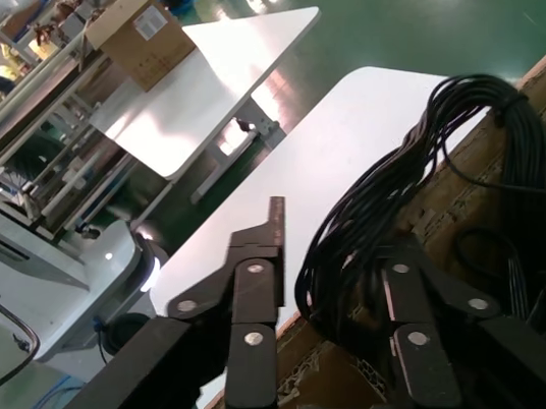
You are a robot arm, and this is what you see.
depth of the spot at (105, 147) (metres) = 2.215
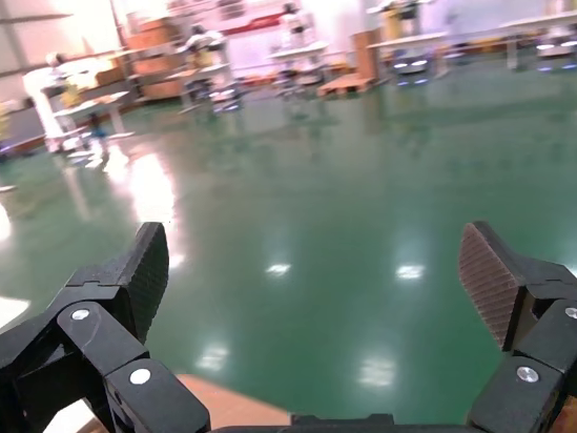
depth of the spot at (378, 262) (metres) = 2.837
